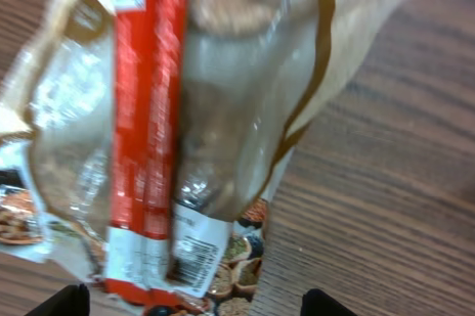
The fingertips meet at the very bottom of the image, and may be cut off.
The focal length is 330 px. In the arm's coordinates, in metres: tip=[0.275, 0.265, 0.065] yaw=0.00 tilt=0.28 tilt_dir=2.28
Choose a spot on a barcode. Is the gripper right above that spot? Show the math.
Barcode: pixel (196, 254)
Where the gripper would land: (215, 246)
Gap right in the image ≈ -0.008 m
Gap up in the image ≈ -0.004 m
Image right, in the arm's axes = (cos(yaw), sin(yaw)) = (cos(0.00), sin(0.00)) = (1.000, 0.000)
Image up, in the arm's axes = (-sin(yaw), cos(yaw)) = (0.000, 1.000)
Move = gap right · image right + gap up · image up = -0.008 · (1.000, 0.000) + (-0.004) · (0.000, 1.000) = (-0.008, -0.004) m
Goal = tip + move = (0.275, 0.265) + (-0.008, -0.004) = (0.267, 0.261) m
Length of the move = √((-0.008)² + (-0.004)²) = 0.009 m
Lined up (within 0.02 m)? 0.009 < 0.02, so yes
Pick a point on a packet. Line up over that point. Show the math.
Packet: pixel (275, 50)
Where the gripper would land: (215, 246)
Gap right in the image ≈ 0.020 m
Gap up in the image ≈ 0.076 m
Image right, in the arm's axes = (cos(yaw), sin(yaw)) = (cos(0.00), sin(0.00)) = (1.000, 0.000)
Image up, in the arm's axes = (-sin(yaw), cos(yaw)) = (0.000, 1.000)
Move = gap right · image right + gap up · image up = 0.020 · (1.000, 0.000) + 0.076 · (0.000, 1.000) = (0.020, 0.076) m
Goal = tip + move = (0.275, 0.265) + (0.020, 0.076) = (0.295, 0.341) m
Length of the move = √(0.020² + 0.076²) = 0.079 m
Lined up to begin with (within 0.02 m)? 0.079 ≥ 0.02, so no
